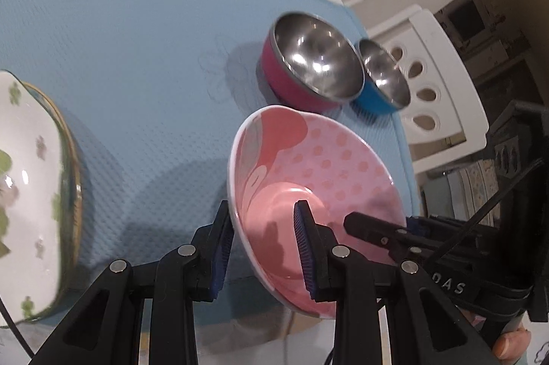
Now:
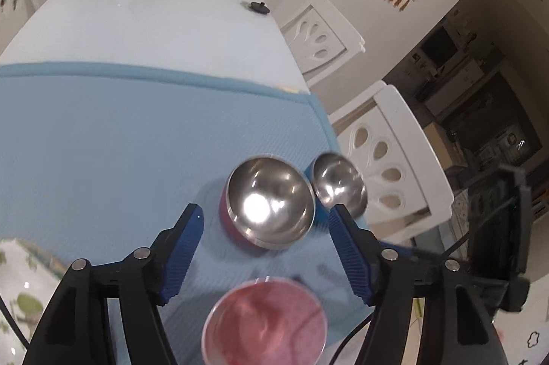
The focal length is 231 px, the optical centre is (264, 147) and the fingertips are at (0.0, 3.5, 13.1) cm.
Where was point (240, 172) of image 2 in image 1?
[285, 25]
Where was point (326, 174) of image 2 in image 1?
[368, 62]
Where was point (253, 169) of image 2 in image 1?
[299, 25]
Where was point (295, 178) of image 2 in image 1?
[343, 44]
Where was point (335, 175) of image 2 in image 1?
[377, 64]
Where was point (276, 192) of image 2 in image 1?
[322, 55]
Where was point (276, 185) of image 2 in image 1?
[322, 47]
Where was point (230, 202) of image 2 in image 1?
[277, 44]
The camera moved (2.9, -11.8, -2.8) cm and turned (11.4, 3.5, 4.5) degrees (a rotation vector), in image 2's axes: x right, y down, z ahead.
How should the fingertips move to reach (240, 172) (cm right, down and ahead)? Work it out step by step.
Same point in image 1: (285, 25)
Lens distortion: too large to triangulate
Depth ≈ 26.5 cm
Right of the camera = (x − centre x) × depth / focal length = (240 − 264) × 26.5 / 231 = -2.8 cm
Down from the camera = (y − centre y) × depth / focal length = (172 − 147) × 26.5 / 231 = 2.9 cm
Offset = (right, down, depth) − fingertips = (-2.8, 2.9, 26.5) − (0.0, 3.5, 13.1) = (-2.8, -0.6, 13.4) cm
Between the fingers? no
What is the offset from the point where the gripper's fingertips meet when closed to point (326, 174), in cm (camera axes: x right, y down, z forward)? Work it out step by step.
Same point in image 1: (368, 62)
Lens distortion: too large to triangulate
Depth ≈ 36.3 cm
Right of the camera ≈ 10.0 cm
Down from the camera ≈ 4.4 cm
Offset = (right, down, depth) − fingertips = (10.0, 4.4, 36.3) − (0.0, 3.5, 13.1) = (10.0, 0.9, 23.2) cm
Between the fingers? no
